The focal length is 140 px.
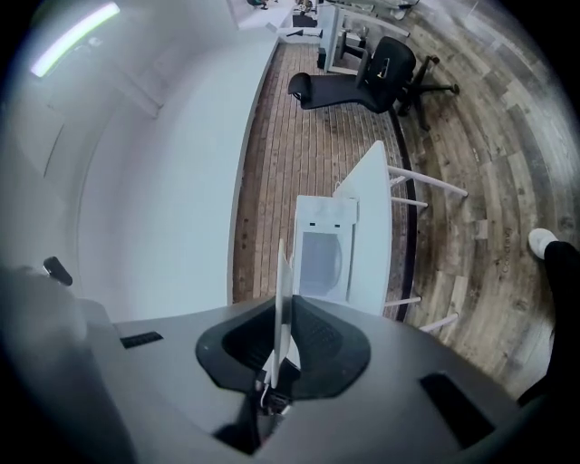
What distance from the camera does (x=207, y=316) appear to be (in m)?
0.063

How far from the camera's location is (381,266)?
1.144 feet

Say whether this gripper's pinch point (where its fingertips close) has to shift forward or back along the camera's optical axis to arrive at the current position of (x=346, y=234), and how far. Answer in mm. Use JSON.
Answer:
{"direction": "forward", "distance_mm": 444}

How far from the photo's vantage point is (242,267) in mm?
976

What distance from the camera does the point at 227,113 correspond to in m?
0.891

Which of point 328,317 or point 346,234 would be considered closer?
point 328,317

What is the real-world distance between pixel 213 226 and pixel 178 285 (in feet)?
1.858

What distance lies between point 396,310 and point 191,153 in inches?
85.04

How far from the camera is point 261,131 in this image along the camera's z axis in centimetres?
100.7

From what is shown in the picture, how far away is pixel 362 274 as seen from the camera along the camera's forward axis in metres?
0.457

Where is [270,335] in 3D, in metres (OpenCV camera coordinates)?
(-0.015, 0.082, 0.092)

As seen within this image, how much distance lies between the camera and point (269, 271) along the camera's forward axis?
965mm

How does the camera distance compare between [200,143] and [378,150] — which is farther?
[200,143]

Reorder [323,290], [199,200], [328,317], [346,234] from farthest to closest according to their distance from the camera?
[199,200], [323,290], [346,234], [328,317]

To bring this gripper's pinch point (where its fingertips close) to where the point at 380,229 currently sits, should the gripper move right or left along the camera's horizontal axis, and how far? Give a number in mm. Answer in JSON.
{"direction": "right", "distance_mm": 283}

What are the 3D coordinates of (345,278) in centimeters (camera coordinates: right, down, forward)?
(24.1, 20.6, 54.9)

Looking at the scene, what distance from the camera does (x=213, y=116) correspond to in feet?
2.944

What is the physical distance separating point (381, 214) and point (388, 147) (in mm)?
1107

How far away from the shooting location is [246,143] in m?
0.949

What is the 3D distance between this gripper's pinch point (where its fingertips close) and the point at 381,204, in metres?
0.413

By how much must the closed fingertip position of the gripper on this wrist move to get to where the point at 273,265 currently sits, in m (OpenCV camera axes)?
(-0.112, 0.192, 0.858)

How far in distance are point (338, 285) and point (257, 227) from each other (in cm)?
66.7

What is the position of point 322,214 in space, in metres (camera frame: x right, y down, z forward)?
(0.126, -0.065, 0.521)

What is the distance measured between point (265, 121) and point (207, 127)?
0.513 m

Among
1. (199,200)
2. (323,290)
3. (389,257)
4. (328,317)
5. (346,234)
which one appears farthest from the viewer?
(199,200)

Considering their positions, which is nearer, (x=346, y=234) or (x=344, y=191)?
(x=346, y=234)

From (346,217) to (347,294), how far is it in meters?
0.341
